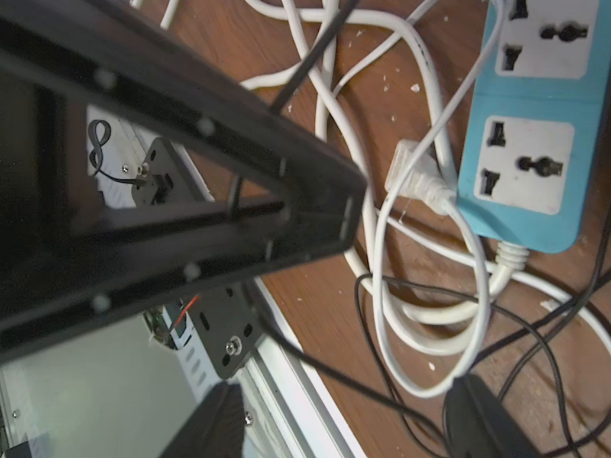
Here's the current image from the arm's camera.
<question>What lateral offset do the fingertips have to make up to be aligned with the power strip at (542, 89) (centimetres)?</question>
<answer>Right 8.1 centimetres.</answer>
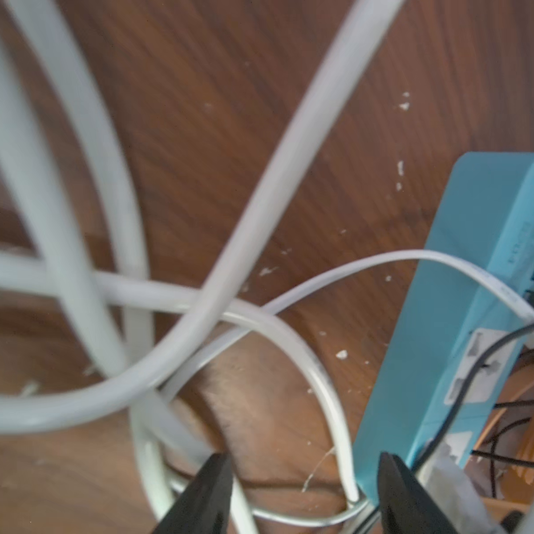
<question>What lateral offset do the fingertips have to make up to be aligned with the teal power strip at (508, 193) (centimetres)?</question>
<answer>Right 8.2 centimetres.</answer>
